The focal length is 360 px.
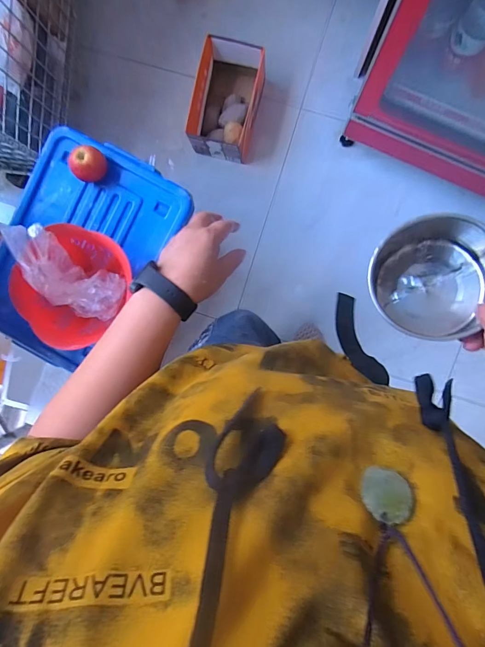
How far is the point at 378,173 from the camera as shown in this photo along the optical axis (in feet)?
4.292

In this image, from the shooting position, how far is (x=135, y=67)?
1.353m

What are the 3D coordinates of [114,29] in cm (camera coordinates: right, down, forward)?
(-46.5, -106.5, 131.0)

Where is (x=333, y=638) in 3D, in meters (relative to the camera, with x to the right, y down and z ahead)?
(0.036, 0.124, 0.142)

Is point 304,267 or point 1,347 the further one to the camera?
point 304,267

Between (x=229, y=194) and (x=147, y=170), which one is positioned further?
(x=229, y=194)

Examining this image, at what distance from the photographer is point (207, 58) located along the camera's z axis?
117.8 cm

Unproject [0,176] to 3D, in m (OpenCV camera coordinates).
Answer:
(-0.875, -0.534, 1.307)

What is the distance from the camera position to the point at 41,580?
154mm

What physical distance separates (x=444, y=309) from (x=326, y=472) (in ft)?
1.293

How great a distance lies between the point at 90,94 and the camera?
136.7 cm

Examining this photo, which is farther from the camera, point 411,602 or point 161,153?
point 161,153

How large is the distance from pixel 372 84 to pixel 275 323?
868 mm

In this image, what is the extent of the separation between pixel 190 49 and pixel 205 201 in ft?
1.870

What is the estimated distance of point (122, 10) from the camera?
1298 mm

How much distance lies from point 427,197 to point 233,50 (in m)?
0.837

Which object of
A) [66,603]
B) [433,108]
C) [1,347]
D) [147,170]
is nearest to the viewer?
[66,603]

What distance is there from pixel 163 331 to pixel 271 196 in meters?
1.097

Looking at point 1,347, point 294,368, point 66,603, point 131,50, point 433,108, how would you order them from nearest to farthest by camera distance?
point 66,603
point 294,368
point 433,108
point 1,347
point 131,50

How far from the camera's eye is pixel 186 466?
19.9 centimetres

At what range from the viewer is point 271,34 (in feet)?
4.372

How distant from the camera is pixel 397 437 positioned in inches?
8.71

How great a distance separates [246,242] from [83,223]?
0.673 m
